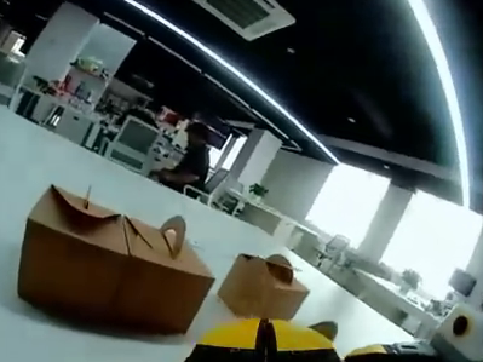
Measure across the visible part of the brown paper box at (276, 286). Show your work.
Physical span ≈ 13.8 cm
Endpoints: (222, 283), (308, 289)
Apparent span = √((308 - 222)² + (289 - 283)²) = 86 px
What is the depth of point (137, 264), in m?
0.20
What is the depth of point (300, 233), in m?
4.75
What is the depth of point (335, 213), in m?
5.15
